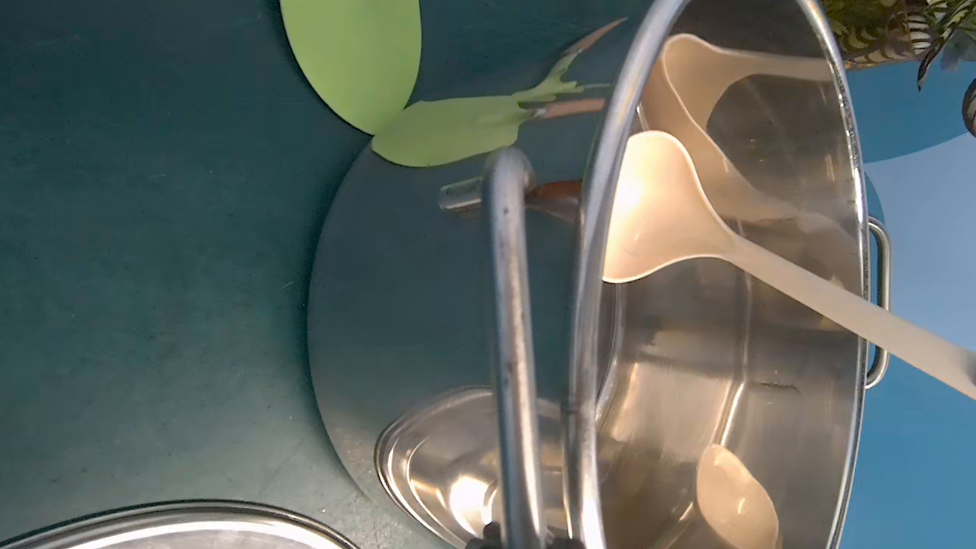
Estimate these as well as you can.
Forward gap along the approach axis between gripper tips and the pot @ (686, 361)?
(A) 57 cm (B) 40 cm (C) 28 cm (D) 19 cm
=> (D) 19 cm
Sideways, where's the pot @ (686, 361) compared to the fingertips?
(A) 10 cm right (B) 10 cm left
=> (A) 10 cm right
